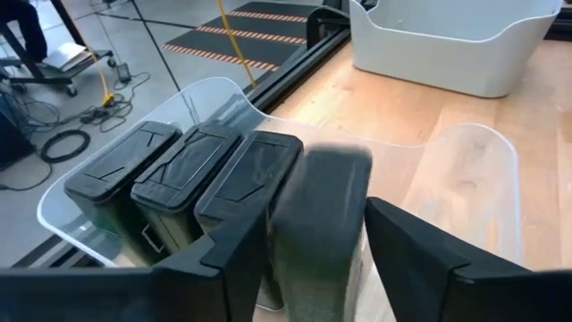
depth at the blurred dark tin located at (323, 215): 10 cm
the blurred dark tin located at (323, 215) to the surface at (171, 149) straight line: 8 cm
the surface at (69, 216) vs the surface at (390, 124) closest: the surface at (69, 216)
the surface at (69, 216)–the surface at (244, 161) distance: 8 cm
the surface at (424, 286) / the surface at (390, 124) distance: 23 cm
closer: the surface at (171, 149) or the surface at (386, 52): the surface at (171, 149)
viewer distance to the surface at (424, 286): 7 cm
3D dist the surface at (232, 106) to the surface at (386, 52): 21 cm
